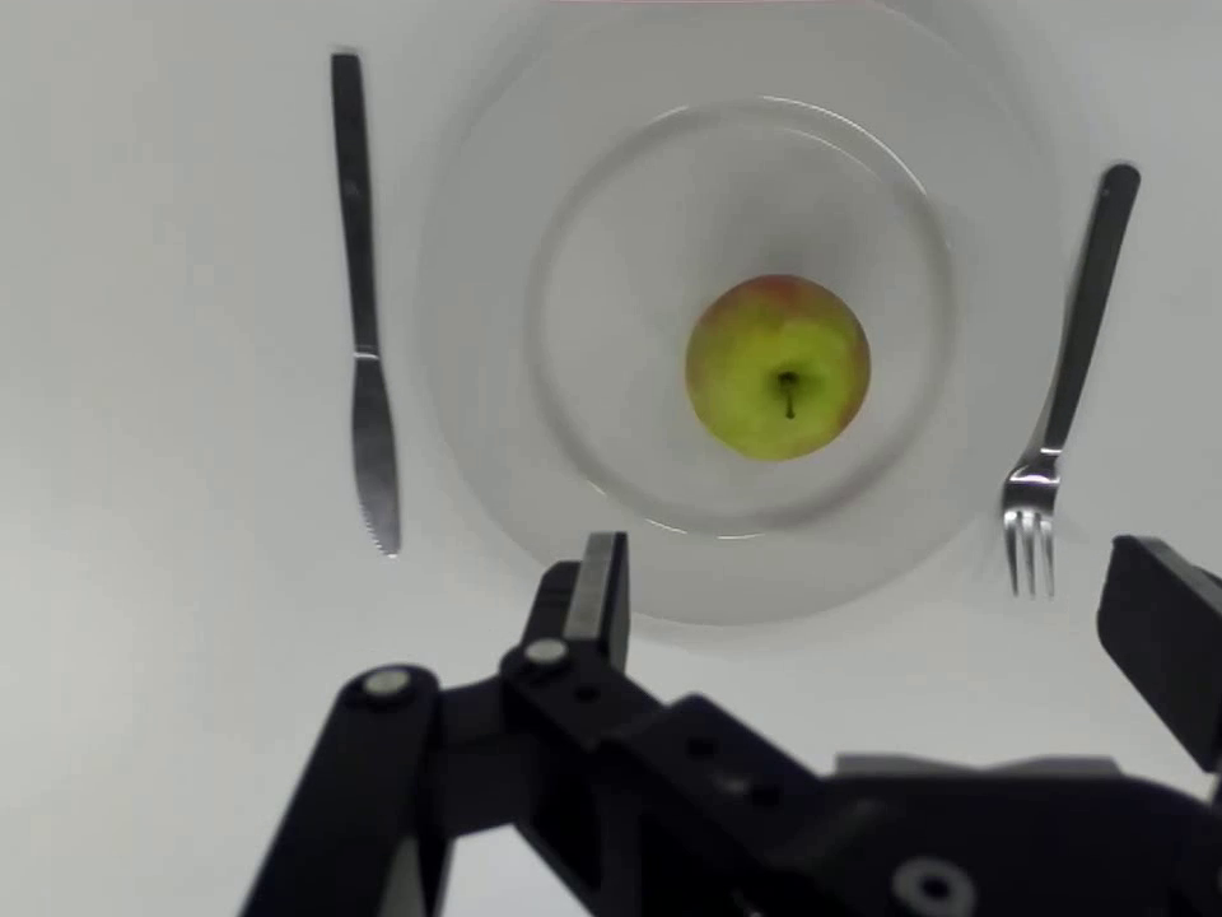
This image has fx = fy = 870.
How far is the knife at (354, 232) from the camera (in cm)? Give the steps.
Actual size ~ 20.2 cm
Endpoints: (338, 53), (383, 551)
Apparent size = sqrt((383 - 338)**2 + (551 - 53)**2) = 500 px
Depth = focal length * actual size / apparent size = 870 * 20.2 / 500 = 35.1 cm
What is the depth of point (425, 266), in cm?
34.8
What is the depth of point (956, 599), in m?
0.414
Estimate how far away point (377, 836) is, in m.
0.082
